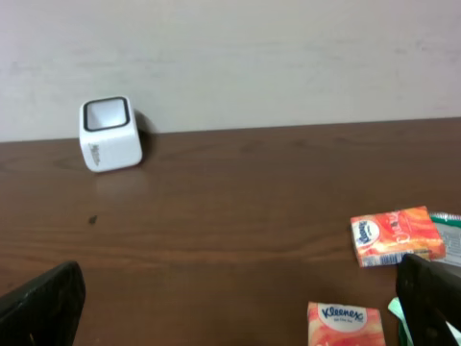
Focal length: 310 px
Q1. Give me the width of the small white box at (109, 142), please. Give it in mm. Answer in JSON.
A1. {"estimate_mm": 86}

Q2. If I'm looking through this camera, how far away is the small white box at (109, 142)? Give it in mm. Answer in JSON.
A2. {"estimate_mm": 483}

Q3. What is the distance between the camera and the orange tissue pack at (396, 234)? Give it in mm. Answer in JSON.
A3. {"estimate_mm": 291}

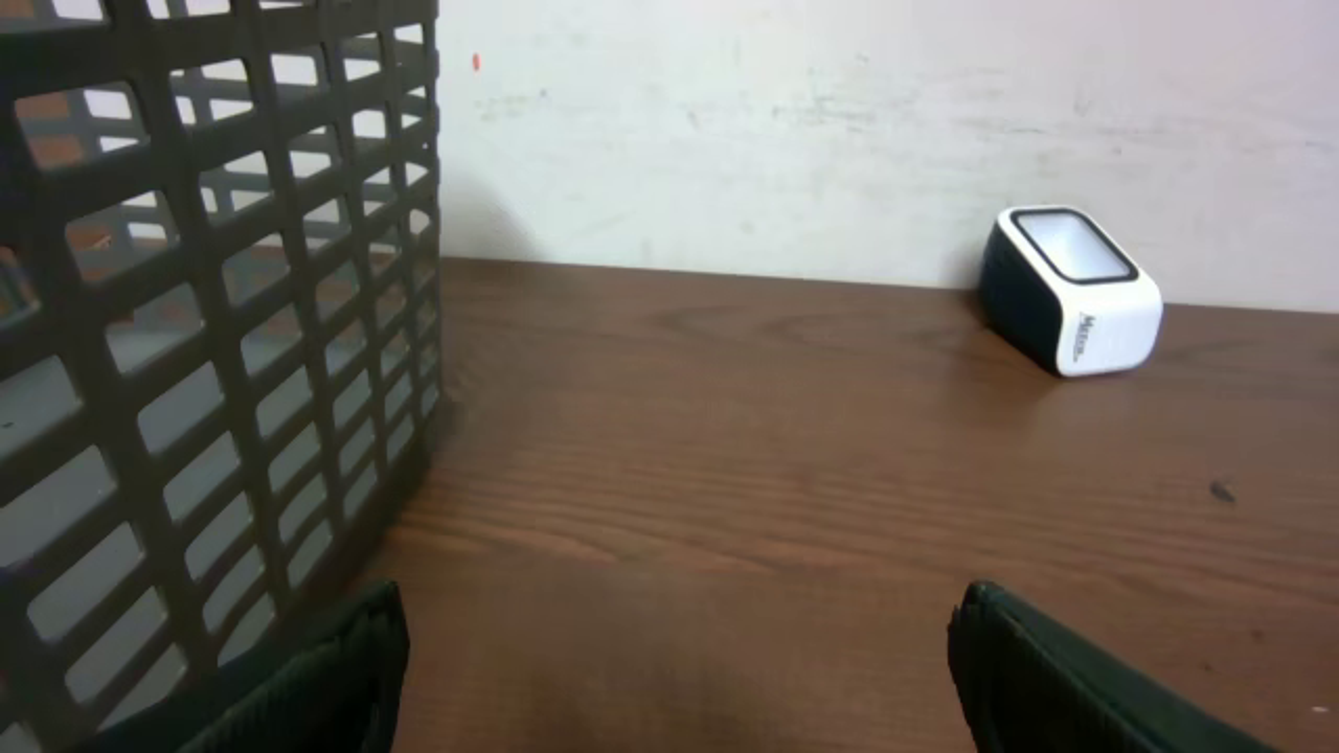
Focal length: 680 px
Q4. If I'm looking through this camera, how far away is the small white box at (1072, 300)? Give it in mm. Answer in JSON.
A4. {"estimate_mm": 456}

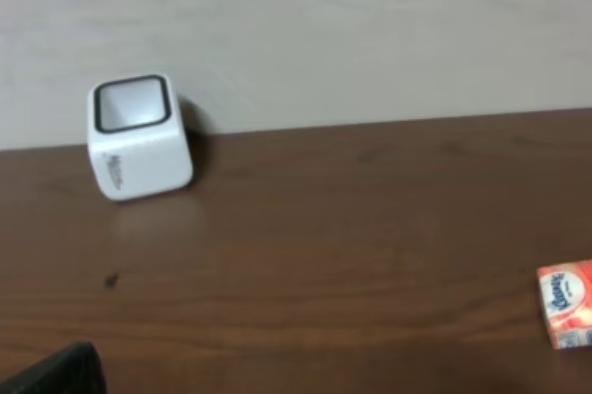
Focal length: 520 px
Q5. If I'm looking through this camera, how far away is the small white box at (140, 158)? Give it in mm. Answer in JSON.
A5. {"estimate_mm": 485}

